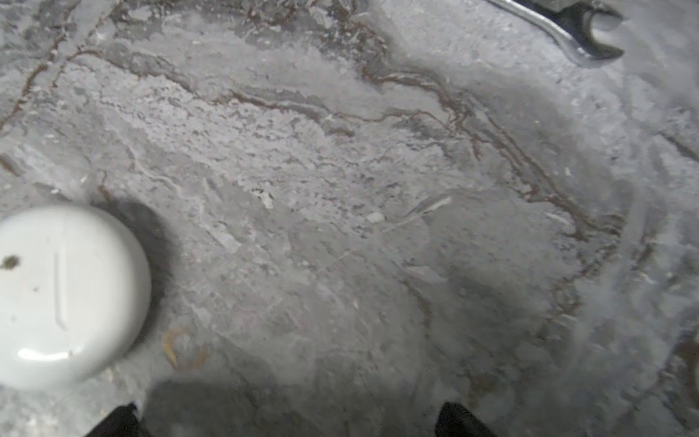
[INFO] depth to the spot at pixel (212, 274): 105 mm
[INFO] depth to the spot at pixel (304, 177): 122 mm
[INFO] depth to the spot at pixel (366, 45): 144 mm
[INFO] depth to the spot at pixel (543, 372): 127 mm
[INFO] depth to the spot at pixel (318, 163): 125 mm
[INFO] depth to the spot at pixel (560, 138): 156 mm
